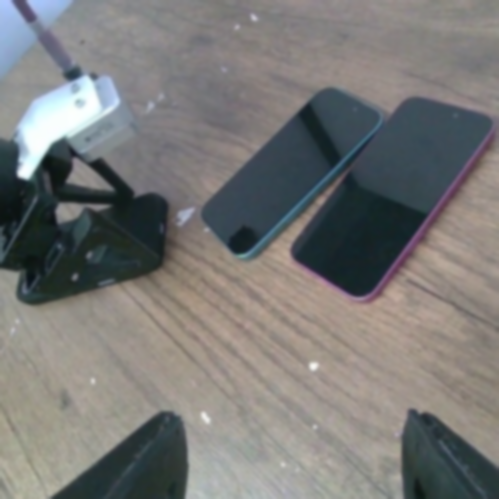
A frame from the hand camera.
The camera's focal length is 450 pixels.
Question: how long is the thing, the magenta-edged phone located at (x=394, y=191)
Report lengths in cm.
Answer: 14.6 cm.

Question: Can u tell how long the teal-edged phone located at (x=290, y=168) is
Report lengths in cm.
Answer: Roughly 14.8 cm.

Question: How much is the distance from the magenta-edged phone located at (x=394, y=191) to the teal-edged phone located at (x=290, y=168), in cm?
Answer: ~8.5 cm

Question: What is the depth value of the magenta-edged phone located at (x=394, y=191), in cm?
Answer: It's 29.1 cm away.

